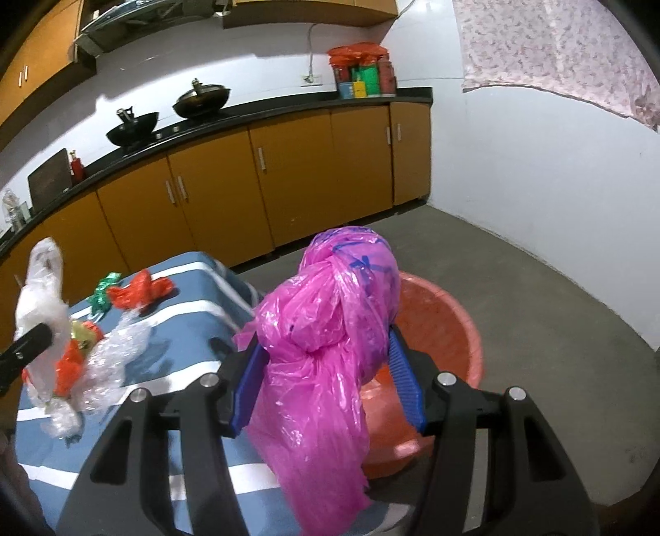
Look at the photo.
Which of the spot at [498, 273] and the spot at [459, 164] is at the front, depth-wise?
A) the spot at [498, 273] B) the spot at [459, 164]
A) the spot at [498, 273]
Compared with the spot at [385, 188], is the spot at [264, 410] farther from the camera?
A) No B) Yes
A) No
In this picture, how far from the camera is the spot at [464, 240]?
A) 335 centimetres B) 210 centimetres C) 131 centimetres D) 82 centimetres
C) 131 centimetres
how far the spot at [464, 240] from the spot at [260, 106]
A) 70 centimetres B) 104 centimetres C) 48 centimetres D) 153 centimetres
D) 153 centimetres
